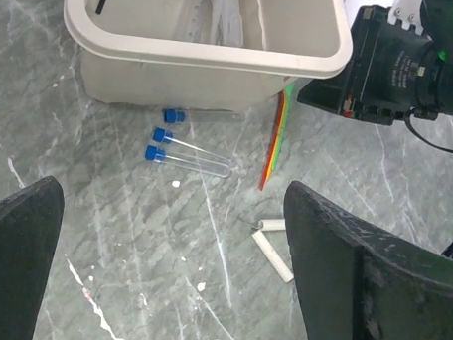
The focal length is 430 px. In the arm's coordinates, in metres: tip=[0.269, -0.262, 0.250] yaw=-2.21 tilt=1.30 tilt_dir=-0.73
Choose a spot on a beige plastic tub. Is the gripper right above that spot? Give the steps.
Beige plastic tub: pixel (238, 82)
Spot straight below the gripper: (94, 261)
Offset right in the image ~ 0.090 m
Offset up in the image ~ 0.133 m
Image right, in the arm's axes = (cos(yaw), sin(yaw)) = (cos(-2.21), sin(-2.21)) = (-0.597, -0.803)
Image up, in the arm's axes = (-sin(yaw), cos(yaw)) = (0.803, -0.597)
Move = offset right * image right + offset up * image up = 0.090 * (-0.597, -0.803) + 0.133 * (0.803, -0.597) = (0.053, -0.152) m
Target = tip + move = (0.269, -0.262) + (0.053, -0.152) = (0.322, -0.414) m
Length of the move = sqrt(0.053**2 + (-0.152)**2) = 0.161 m
Lined up (within 0.02 m)? 0.161 >= 0.02, so no
